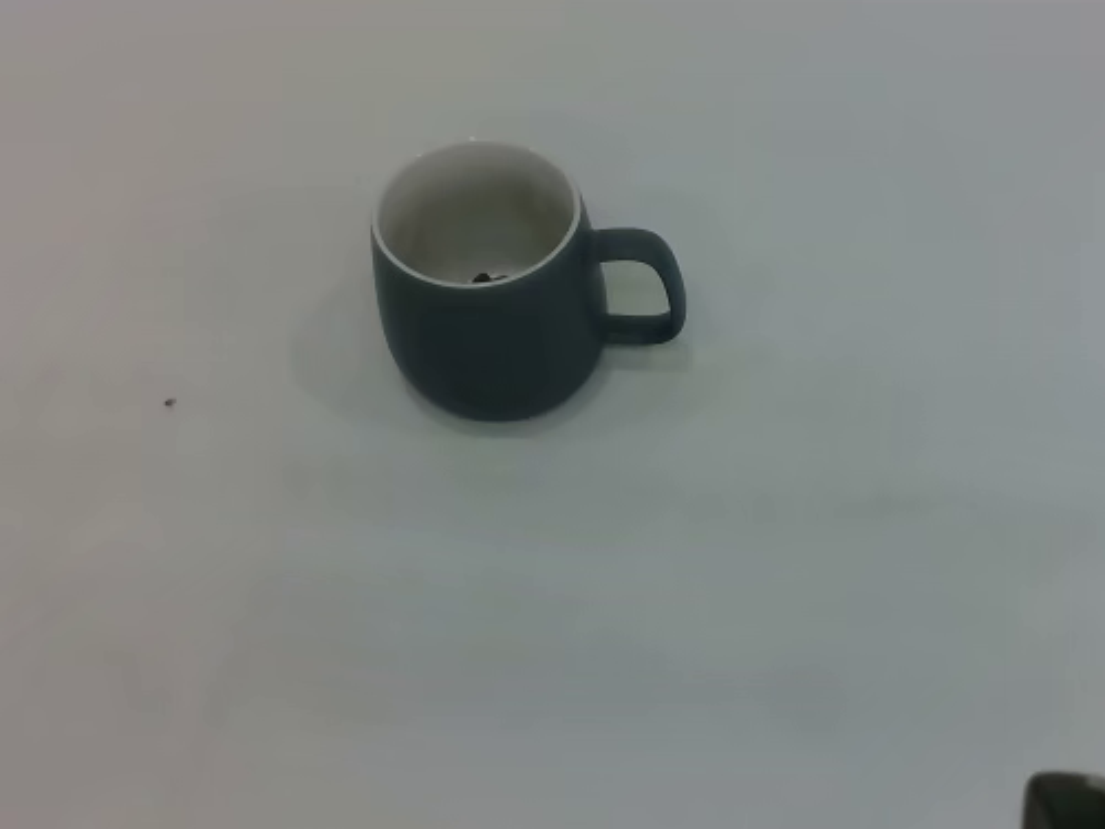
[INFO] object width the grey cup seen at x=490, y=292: 96 mm
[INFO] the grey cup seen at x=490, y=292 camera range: 488 mm
